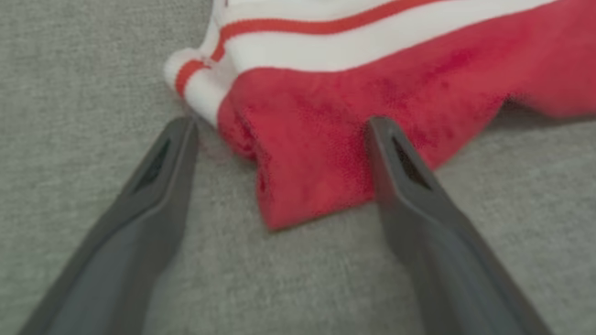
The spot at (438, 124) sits 10.5 centimeters from the camera.
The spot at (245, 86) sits 9.6 centimeters from the camera.
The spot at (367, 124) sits 10.1 centimeters from the camera.
